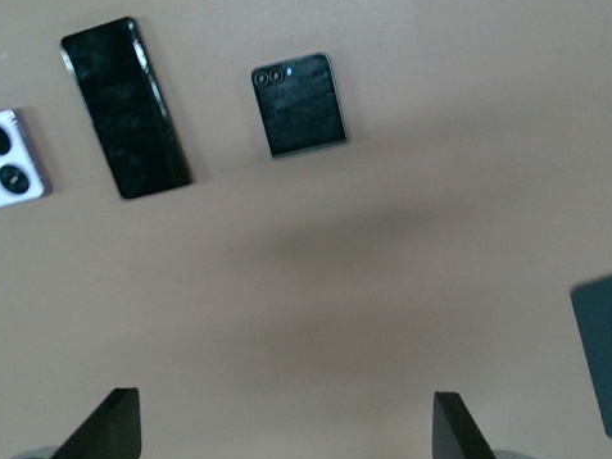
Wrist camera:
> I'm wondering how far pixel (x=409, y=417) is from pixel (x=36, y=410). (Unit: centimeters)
approx 43 cm
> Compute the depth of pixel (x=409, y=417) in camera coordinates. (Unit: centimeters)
The depth is 56 cm.
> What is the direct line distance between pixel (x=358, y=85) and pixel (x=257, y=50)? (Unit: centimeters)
The distance is about 9 cm.
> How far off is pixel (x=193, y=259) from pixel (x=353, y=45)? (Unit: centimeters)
It's about 26 cm.
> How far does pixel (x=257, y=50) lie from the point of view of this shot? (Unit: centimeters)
About 43 cm.
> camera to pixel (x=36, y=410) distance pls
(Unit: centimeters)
Pixel (x=36, y=410) sits about 60 cm away.
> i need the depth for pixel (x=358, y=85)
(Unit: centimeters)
Maybe 44 cm.
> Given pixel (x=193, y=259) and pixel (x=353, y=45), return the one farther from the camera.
I think pixel (x=193, y=259).
